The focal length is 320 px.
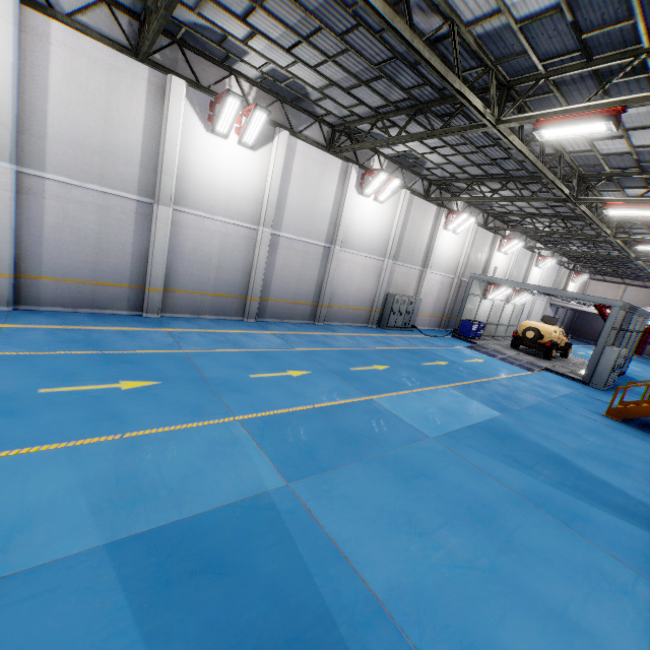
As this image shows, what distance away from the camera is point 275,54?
10.0 meters

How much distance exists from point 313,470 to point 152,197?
34.6 ft

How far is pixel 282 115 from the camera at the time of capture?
13.0 m

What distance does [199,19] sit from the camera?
9.20 meters

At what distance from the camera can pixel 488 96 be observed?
32.1 ft

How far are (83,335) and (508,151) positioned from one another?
54.1 feet

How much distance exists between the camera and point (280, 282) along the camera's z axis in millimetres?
15203

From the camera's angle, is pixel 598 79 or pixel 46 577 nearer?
pixel 46 577

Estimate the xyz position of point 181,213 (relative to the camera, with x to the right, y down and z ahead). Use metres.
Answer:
(-5.23, -4.05, 11.84)

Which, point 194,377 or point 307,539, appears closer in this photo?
point 307,539

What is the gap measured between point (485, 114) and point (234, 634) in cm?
1142

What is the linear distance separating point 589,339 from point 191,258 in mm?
51122

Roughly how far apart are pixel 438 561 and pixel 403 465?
6.63 feet

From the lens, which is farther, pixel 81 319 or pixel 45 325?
pixel 81 319

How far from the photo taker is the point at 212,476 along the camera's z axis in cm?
495

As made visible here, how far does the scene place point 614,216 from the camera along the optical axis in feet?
58.5

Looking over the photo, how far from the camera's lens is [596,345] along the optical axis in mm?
16656

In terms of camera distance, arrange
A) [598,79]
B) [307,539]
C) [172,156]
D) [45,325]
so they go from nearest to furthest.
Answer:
[307,539], [598,79], [45,325], [172,156]

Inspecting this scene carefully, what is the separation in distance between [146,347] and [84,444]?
178 inches

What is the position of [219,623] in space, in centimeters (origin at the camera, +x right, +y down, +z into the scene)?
(-101, 286, 312)

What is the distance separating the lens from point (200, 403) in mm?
6914

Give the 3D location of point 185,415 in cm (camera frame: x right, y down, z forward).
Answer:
(-273, 178, 635)

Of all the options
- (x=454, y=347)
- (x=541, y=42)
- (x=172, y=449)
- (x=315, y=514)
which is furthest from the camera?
(x=454, y=347)
